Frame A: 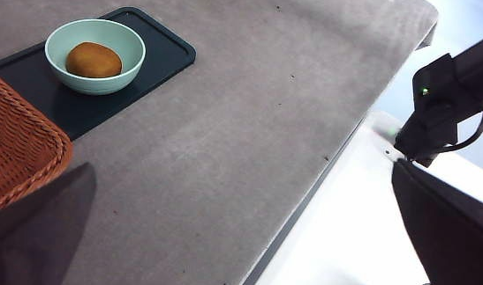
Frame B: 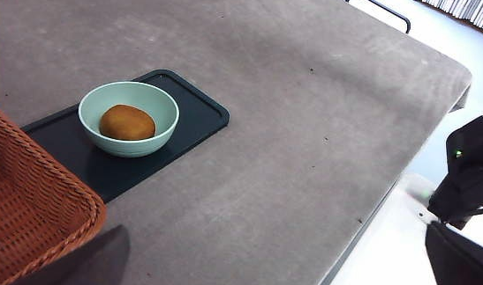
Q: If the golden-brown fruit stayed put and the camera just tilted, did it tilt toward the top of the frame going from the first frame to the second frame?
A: yes
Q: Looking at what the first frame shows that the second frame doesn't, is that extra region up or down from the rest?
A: down
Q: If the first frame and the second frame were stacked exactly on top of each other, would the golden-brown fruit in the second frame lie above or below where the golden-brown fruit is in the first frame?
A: below
